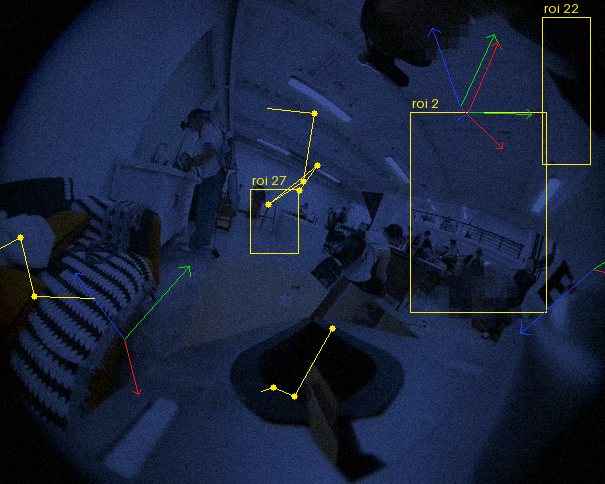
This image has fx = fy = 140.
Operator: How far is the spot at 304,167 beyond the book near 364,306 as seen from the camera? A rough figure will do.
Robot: 14 feet
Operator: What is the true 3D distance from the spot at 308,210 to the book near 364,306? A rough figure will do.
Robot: 16 feet
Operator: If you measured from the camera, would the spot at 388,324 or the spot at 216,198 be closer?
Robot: the spot at 388,324
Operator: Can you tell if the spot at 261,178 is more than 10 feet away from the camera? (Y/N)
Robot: Y
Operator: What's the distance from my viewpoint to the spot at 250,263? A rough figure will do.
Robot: 2 feet
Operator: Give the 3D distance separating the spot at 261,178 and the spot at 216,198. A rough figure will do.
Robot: 12 feet
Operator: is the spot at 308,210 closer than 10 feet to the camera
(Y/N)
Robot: N
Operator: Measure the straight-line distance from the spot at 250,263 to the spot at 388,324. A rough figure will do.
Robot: 2 feet
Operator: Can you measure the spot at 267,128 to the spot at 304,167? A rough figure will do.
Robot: 6 feet
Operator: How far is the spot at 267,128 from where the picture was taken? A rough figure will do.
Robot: 12 feet
